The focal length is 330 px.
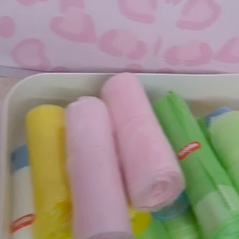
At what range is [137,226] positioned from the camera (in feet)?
1.037

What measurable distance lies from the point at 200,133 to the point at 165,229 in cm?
9.8

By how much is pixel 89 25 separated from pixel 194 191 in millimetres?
270

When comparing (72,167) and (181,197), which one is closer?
(72,167)

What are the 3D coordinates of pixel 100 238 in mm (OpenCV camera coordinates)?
(-15, 85, 258)

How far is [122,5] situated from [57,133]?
0.203 m

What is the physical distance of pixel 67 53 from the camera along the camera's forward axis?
19.69 inches

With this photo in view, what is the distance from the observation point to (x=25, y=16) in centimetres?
45.3

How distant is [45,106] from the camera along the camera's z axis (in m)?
0.352

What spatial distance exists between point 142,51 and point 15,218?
0.290m

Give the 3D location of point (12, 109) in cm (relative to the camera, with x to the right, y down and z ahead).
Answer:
(-11.8, -1.1, 36.4)

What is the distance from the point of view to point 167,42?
0.489m

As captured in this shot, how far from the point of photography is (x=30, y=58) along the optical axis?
504mm

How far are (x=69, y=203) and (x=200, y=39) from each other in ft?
1.044

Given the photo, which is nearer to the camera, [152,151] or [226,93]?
[152,151]

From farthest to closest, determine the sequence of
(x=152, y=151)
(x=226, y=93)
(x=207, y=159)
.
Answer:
(x=226, y=93), (x=207, y=159), (x=152, y=151)

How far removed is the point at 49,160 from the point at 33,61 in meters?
0.233

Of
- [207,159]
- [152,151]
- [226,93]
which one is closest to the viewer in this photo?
[152,151]

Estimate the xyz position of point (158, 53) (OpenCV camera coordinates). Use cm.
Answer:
(6.1, -9.7, 50.4)

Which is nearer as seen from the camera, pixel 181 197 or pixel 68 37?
pixel 181 197

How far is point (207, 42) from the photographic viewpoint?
49.1cm

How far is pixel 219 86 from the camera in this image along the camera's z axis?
0.458 m

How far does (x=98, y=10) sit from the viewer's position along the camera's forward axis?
17.67 inches
